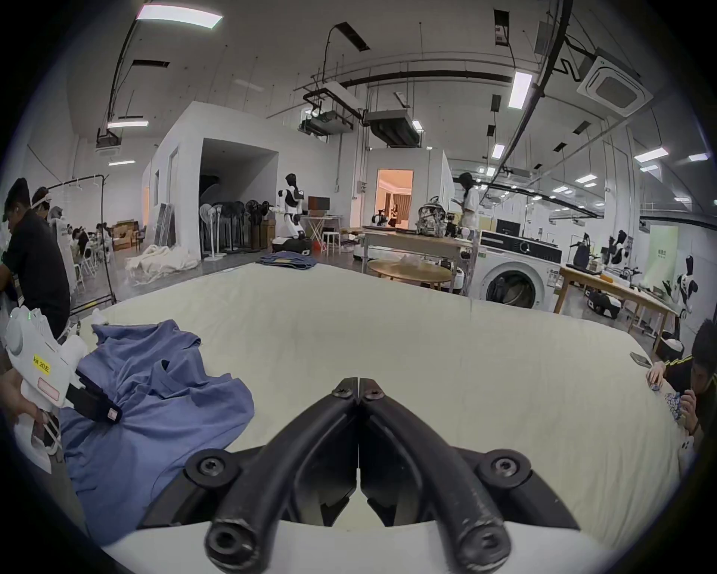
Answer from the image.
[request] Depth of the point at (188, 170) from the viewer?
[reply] 2557 millimeters
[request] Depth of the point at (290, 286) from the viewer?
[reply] 740 millimeters
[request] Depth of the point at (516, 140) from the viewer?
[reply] 3850 millimeters
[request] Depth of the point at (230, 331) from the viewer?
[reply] 432 millimeters
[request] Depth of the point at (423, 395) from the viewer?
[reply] 320 millimeters
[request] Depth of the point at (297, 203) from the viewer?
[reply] 3627 millimeters
